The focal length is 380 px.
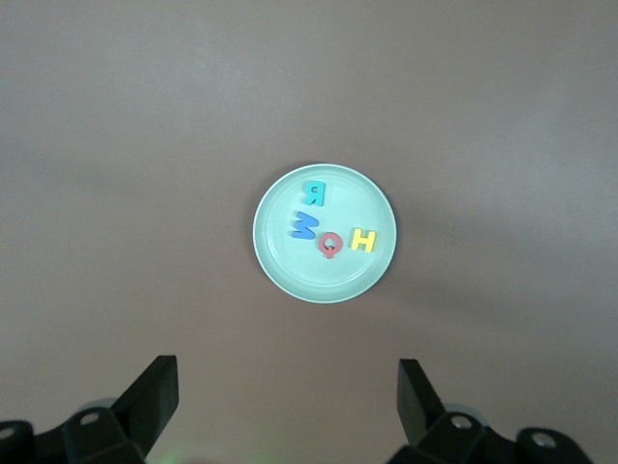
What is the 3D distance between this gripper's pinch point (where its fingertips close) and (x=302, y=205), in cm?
38.9

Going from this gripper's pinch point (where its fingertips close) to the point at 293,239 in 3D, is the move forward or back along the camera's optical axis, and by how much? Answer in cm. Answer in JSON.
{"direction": "forward", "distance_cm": 38.6}

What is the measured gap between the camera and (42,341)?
61.3 cm

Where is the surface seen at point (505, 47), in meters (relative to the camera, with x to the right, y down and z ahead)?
(0.252, -0.245, 0.483)

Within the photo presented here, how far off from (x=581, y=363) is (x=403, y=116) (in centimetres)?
47.8

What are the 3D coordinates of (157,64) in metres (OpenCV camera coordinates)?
(-0.209, -0.233, 0.504)

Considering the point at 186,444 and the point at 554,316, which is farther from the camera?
the point at 186,444

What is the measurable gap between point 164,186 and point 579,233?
606mm

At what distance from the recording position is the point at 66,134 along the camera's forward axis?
53.1 cm

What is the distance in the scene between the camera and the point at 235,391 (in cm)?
62.2

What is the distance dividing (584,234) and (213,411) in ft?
2.111

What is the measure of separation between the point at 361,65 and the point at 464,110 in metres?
0.152

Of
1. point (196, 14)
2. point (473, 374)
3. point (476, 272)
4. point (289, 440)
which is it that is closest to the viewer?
point (196, 14)

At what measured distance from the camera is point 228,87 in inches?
20.02

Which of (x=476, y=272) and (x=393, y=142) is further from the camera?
(x=476, y=272)

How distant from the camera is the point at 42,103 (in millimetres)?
522

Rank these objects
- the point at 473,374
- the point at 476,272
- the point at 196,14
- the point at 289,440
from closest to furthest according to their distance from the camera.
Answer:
the point at 196,14 → the point at 476,272 → the point at 473,374 → the point at 289,440

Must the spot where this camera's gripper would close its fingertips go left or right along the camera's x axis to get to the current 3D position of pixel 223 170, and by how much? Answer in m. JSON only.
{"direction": "left", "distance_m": 0.116}

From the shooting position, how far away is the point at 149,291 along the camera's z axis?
58.5cm

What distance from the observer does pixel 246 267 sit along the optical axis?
0.568m

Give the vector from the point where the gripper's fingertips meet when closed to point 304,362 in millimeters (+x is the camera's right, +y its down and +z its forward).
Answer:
(-2, 142, 439)

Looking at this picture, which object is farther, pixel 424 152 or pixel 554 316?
pixel 554 316

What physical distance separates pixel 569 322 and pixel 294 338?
0.423 meters

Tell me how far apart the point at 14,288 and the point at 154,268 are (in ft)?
0.772

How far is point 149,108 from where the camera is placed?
0.519m

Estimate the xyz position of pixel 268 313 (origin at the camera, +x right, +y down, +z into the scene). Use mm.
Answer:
(-67, 121, 585)

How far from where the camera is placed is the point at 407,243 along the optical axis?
0.549 meters
